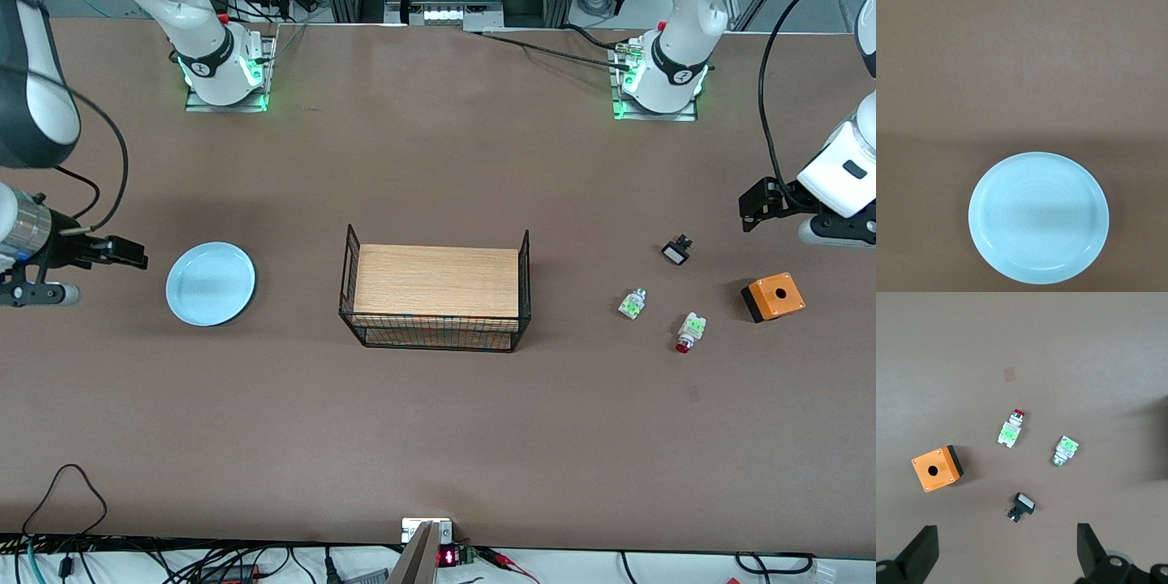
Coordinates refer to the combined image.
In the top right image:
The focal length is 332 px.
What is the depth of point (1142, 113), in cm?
41.0
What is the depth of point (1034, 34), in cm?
39.4
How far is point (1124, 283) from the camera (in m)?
0.47
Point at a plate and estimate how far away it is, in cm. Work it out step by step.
Position in the image: (1039, 217)
Endpoints: (967, 218), (1109, 218)
Span in the image = 1109 − 967 = 142 px
Real span ≈ 18.9 cm
Depth = focal length × real span ÷ span in the image = 332 × 18.9 ÷ 142 = 44.2 cm
